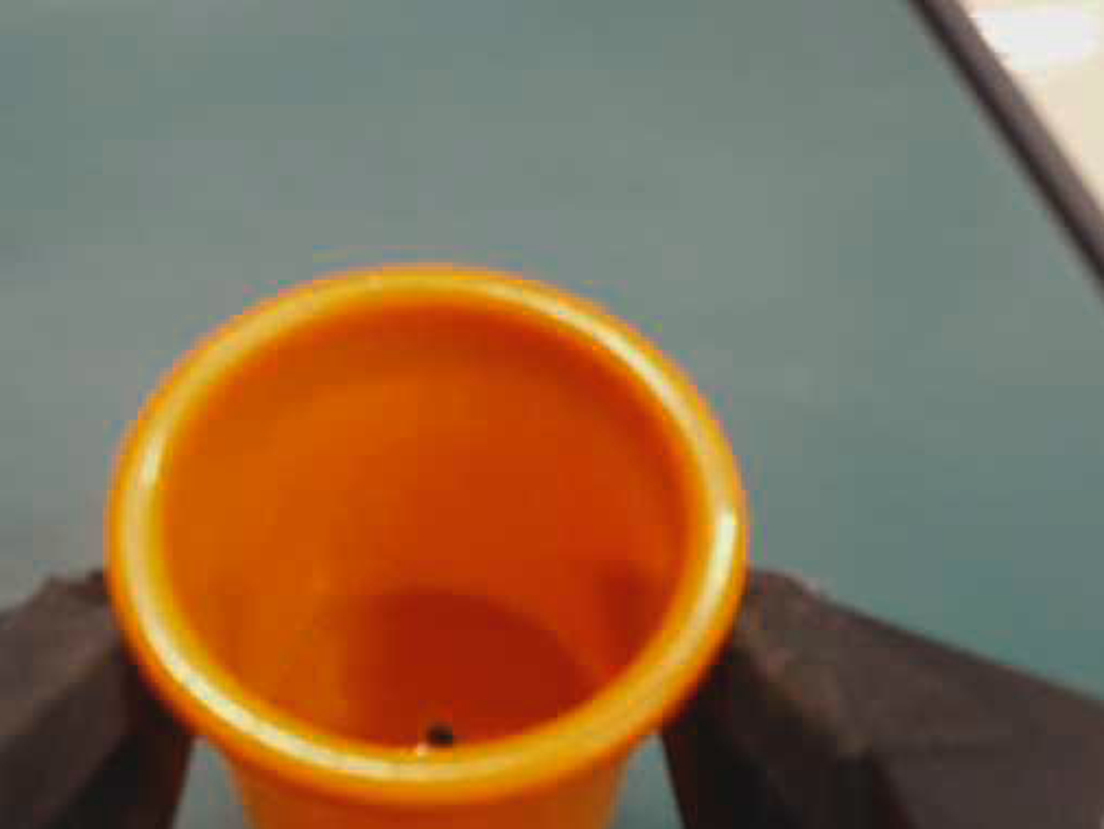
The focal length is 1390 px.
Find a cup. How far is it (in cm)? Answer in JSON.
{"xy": [429, 519], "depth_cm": 15.5}
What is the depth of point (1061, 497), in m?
0.202
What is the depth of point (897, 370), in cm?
21.3
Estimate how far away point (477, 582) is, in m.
0.159
